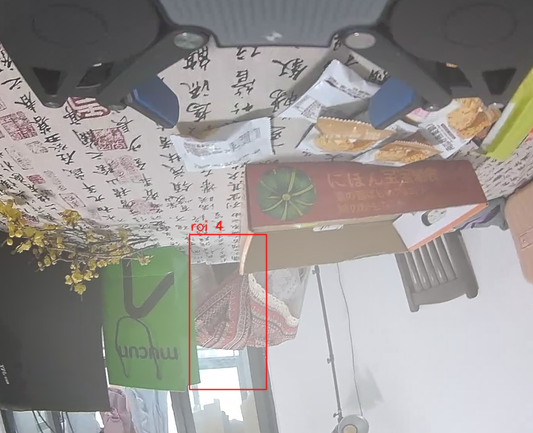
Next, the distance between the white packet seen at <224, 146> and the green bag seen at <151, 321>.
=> 15.5 in.
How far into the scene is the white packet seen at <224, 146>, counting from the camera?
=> 9.3 in.
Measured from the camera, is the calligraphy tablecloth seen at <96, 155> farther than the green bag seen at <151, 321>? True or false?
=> False.
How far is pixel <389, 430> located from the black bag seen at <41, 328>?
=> 73.2 in.
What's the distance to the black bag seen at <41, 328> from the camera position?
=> 14.8 in.
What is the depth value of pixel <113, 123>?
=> 8.3 in.
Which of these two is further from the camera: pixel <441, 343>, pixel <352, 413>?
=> Pixel <352, 413>.
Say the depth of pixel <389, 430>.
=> 52.0 in.
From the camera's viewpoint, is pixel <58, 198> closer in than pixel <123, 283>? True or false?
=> True.
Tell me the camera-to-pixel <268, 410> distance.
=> 67.1 in.
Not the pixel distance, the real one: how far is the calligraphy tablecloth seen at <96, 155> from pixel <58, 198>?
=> 5.0 in.
